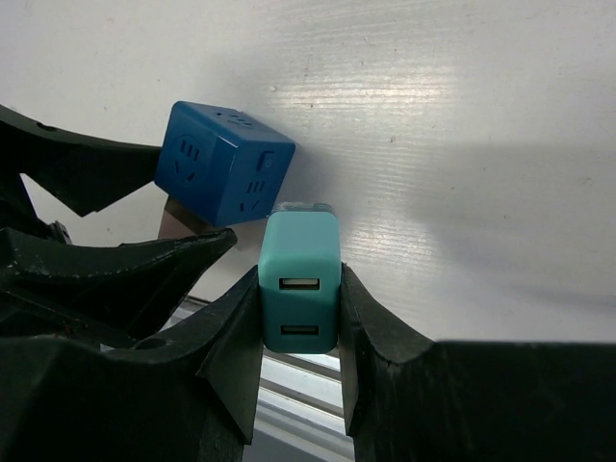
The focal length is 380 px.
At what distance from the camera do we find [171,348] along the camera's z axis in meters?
0.060

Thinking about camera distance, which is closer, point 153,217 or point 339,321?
point 339,321

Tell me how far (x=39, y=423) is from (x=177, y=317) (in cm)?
34.4

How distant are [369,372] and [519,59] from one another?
0.680ft

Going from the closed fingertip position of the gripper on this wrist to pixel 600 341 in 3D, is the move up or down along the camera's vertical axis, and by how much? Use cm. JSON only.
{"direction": "down", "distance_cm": 3.8}

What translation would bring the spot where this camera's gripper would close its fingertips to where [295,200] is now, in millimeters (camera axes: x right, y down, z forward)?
(-9, -38, 118)

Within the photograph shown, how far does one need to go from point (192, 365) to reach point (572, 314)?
21.7cm

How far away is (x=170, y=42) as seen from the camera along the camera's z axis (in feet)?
0.995

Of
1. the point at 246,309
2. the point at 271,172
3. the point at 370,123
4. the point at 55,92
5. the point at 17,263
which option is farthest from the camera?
the point at 55,92

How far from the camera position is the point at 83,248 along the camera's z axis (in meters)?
0.166

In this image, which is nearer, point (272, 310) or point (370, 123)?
point (272, 310)

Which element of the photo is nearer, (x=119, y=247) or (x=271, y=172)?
(x=119, y=247)

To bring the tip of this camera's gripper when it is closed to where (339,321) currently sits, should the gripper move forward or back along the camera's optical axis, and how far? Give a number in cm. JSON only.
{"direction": "back", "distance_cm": 5.8}

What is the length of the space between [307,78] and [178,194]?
113 millimetres

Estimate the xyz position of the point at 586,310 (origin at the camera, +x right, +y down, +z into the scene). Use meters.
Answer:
(0.137, 0.041, 0.190)

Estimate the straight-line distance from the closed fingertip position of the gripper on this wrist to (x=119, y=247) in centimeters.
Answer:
9.5

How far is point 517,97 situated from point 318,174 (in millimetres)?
123

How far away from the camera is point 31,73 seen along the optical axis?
1.359 feet

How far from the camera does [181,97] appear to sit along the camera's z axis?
0.306 m

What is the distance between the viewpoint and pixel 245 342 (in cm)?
7.8

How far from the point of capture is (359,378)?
32 millimetres

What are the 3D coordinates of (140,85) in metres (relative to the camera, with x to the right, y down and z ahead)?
(-0.154, -0.126, 0.329)

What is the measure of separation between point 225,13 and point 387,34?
127 mm

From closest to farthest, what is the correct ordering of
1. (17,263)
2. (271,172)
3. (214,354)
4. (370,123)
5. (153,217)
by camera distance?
1. (214,354)
2. (17,263)
3. (370,123)
4. (271,172)
5. (153,217)

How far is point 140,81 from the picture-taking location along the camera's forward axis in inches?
12.92

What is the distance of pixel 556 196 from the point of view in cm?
18.8

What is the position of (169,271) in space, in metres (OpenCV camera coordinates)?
(-0.079, 0.023, 0.204)
